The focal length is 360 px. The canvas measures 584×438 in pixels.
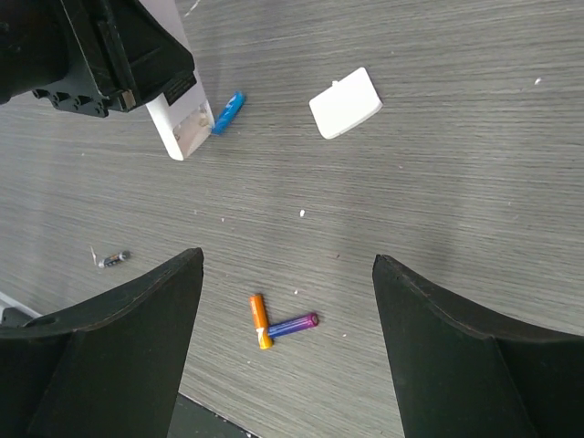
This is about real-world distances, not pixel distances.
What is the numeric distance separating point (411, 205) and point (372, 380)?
0.408ft

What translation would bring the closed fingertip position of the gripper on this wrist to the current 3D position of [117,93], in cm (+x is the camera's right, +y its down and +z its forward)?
(-9.3, -8.6, 4.3)

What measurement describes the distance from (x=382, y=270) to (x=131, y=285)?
0.286ft

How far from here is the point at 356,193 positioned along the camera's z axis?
25.9 centimetres

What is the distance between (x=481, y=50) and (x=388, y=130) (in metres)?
0.07

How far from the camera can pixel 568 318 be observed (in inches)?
7.67

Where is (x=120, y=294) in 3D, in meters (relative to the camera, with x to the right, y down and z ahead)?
(-0.047, 0.021, 0.097)

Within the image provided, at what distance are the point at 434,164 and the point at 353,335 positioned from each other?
0.429 ft

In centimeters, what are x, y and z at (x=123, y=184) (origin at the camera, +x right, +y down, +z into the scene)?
(-18.7, -3.7, 39.1)

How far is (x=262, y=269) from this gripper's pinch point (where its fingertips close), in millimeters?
151

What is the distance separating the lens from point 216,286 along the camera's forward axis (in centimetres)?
32.0

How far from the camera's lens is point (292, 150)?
0.940 feet

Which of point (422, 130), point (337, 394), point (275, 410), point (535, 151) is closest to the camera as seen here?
point (535, 151)

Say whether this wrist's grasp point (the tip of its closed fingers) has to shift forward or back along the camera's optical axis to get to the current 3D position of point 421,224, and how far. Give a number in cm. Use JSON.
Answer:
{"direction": "forward", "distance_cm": 8.7}

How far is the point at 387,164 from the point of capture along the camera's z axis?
24.9 cm

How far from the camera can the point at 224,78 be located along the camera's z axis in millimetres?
324

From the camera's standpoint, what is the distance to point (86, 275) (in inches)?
16.55

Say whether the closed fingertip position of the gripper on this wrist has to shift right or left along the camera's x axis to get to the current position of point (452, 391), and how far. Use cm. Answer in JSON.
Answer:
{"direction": "right", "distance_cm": 3.7}

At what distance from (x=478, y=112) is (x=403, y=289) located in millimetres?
164

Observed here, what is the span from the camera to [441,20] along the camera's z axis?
0.768 ft

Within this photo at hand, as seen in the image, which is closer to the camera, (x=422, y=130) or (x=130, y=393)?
(x=130, y=393)

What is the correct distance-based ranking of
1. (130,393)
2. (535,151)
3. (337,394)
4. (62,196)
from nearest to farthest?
1. (130,393)
2. (535,151)
3. (337,394)
4. (62,196)

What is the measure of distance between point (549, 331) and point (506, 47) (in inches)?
8.07

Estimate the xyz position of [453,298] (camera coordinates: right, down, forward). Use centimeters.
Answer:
(4.3, 2.2, 9.6)

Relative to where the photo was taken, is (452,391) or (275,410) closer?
(452,391)

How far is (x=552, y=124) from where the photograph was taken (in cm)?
20.2

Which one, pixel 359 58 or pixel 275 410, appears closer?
pixel 359 58
